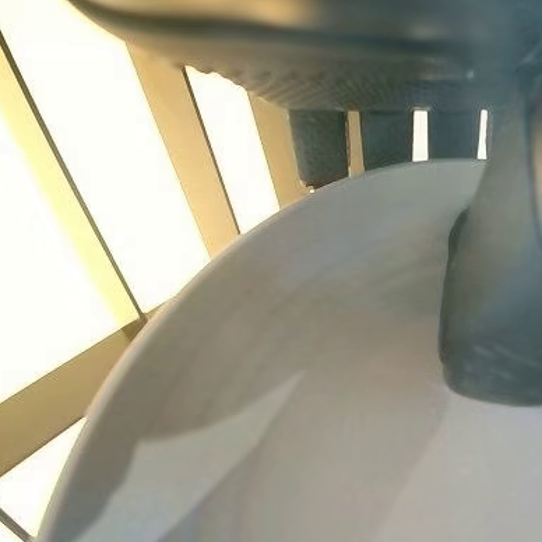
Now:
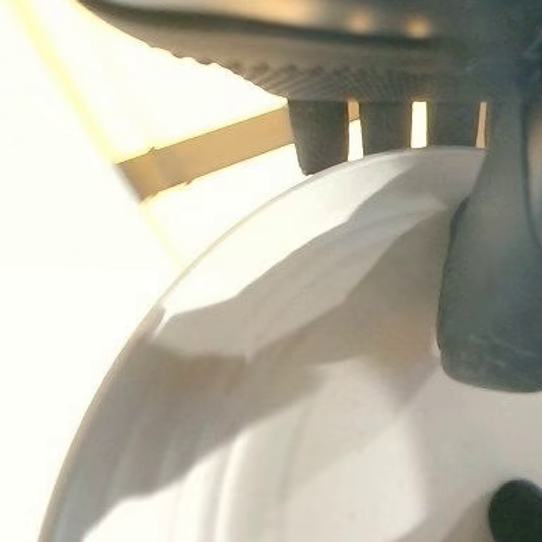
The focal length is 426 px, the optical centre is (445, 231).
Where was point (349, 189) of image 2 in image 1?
moved
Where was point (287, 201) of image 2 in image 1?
moved
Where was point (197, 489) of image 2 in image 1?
out of view
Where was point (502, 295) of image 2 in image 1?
moved
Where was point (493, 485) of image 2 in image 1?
out of view
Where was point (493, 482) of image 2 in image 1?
out of view
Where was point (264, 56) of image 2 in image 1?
on the gripper
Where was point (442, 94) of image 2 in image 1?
on the gripper
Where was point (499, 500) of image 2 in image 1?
out of view
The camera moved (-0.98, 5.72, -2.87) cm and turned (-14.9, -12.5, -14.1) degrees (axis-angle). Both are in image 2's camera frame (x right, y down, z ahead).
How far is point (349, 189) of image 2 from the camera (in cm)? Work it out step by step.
Same point in image 1: it moved, so can't triangulate
Depth by eye ≈ 8.4 cm
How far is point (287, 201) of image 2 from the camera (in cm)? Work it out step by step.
Same point in image 1: it moved, so can't triangulate
Depth by eye ≈ 7.8 cm
